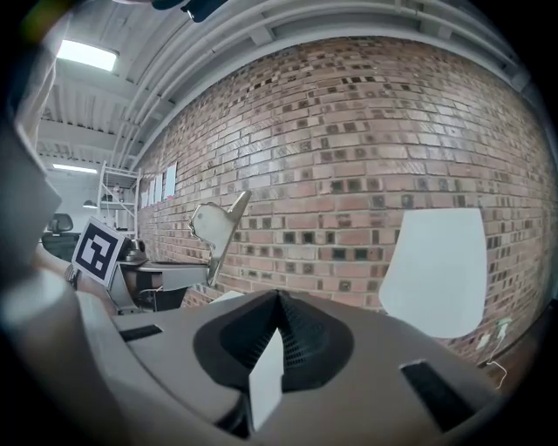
The point at (220, 174) lies at a distance from the clip at (215, 229) of about 0.576 meters.
Between the point at (220, 174) and the clip at (215, 229), the nearer to the camera turns out to be the clip at (215, 229).
The z-distance from the camera to the point at (346, 171) is 0.414 meters.
In camera coordinates, the point at (334, 285) has a depth of 0.429 meters.
Depth-wise, of the point at (188, 130) and the point at (298, 222), the nearer is the point at (298, 222).
The point at (320, 175) sits 0.450 meters from the camera.
